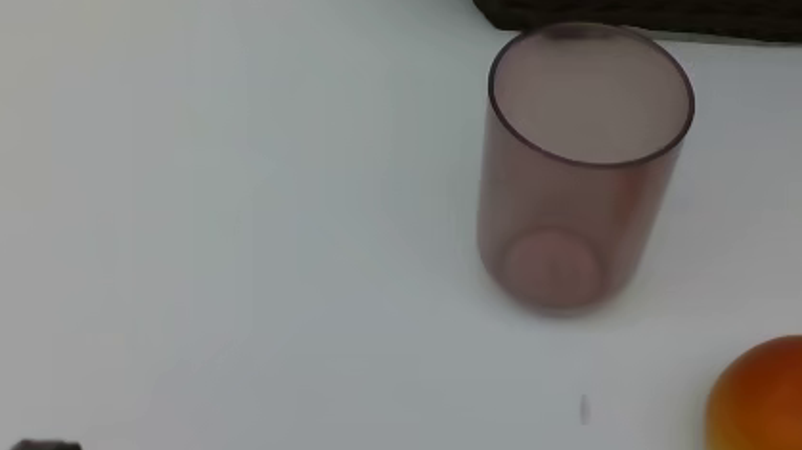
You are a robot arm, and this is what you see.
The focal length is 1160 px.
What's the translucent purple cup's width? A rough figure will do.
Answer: 7 cm.
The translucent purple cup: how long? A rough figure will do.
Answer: 11 cm.
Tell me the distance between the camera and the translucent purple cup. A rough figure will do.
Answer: 44 cm.
